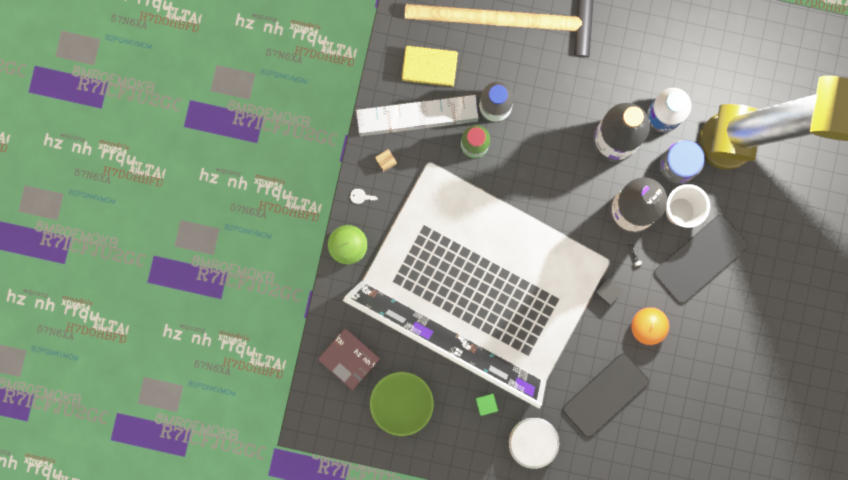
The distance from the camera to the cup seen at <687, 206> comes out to 3.37 meters.
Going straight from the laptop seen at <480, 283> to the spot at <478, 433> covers 0.25 meters.
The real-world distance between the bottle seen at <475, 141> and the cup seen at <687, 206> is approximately 0.39 meters.
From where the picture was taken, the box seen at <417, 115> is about 3.34 meters away.
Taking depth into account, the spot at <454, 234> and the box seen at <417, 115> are 0.21 meters apart.
